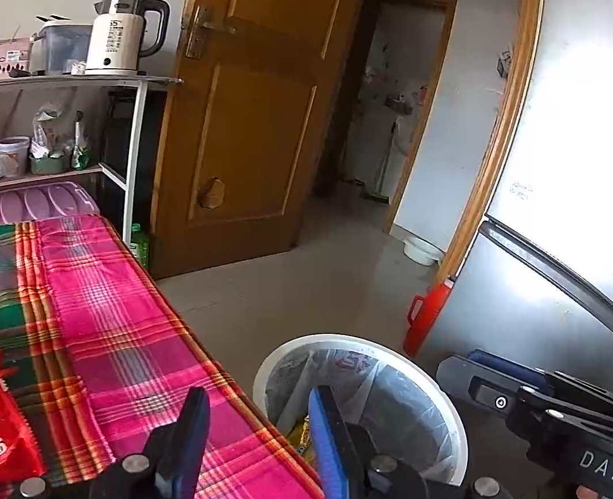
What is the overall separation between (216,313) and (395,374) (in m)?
0.866

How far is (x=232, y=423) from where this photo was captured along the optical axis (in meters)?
0.217

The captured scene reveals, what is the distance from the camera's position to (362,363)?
430 mm

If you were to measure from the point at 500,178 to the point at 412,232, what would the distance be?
196.0cm

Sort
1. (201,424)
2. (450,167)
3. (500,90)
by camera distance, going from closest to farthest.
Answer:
(201,424), (500,90), (450,167)

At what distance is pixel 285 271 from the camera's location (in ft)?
5.250

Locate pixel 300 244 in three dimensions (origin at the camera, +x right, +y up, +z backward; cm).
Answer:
(-3.3, 3.0, -195.1)

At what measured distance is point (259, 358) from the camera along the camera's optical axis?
1.035 meters

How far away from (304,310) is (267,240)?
0.416 m

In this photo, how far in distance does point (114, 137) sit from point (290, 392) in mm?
1097

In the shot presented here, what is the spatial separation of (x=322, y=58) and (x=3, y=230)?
1.364m

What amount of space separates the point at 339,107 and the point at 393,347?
7.183 feet

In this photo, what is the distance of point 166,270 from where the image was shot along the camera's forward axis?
4.087ft

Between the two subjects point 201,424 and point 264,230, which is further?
point 264,230

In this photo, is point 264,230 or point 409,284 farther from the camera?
point 409,284

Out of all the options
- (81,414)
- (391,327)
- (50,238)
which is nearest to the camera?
(81,414)

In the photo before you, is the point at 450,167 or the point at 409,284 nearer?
the point at 409,284

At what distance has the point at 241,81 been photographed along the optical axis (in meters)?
1.122

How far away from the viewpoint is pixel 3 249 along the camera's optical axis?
0.307 metres

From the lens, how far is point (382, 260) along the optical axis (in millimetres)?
2126

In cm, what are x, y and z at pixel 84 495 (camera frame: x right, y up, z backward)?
(-4.9, -5.4, -5.3)

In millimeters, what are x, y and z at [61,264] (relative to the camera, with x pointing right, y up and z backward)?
(-264, -8, -318)

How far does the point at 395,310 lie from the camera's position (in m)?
1.604
